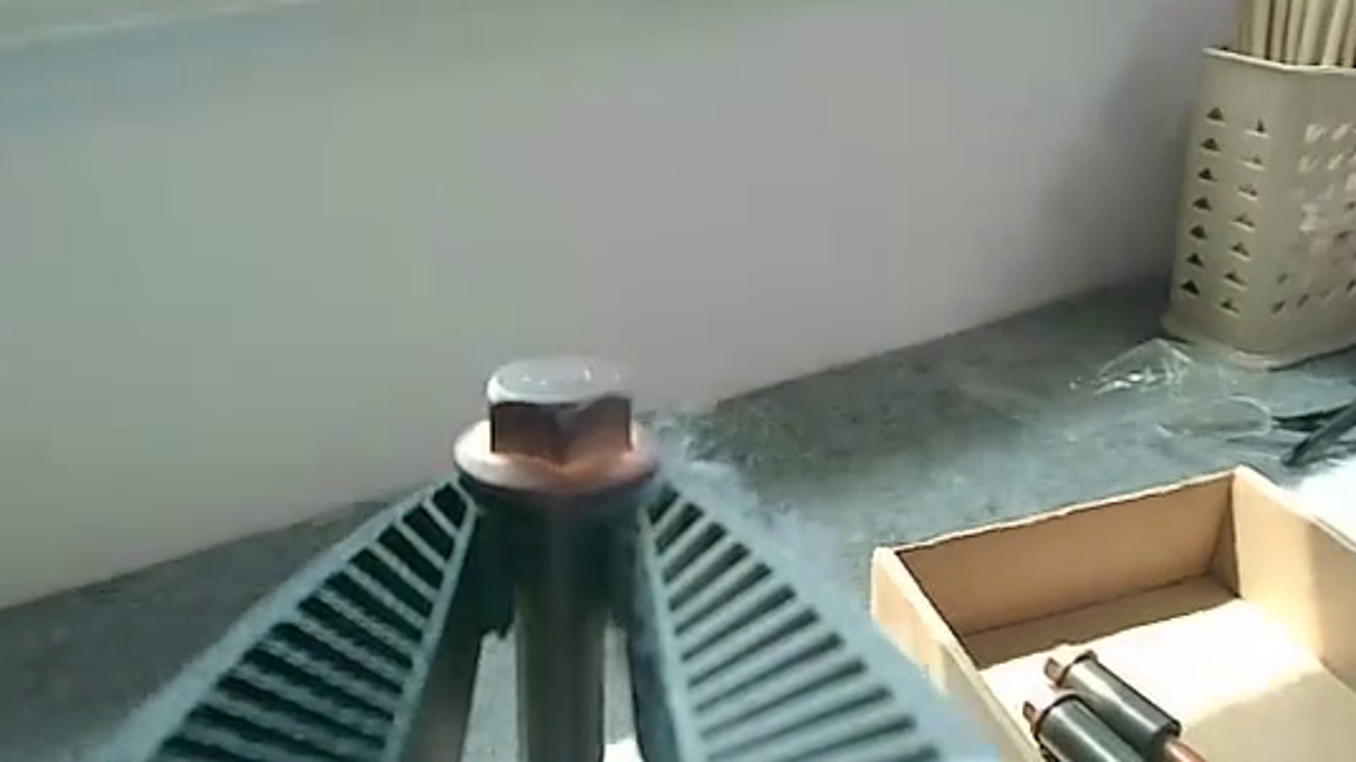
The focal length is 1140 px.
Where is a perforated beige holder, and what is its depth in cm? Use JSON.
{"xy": [1289, 243], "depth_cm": 56.5}
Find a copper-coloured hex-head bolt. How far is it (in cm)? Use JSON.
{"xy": [559, 432], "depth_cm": 10.7}
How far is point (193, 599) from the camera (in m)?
0.499
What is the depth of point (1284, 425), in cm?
52.8
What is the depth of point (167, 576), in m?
0.516
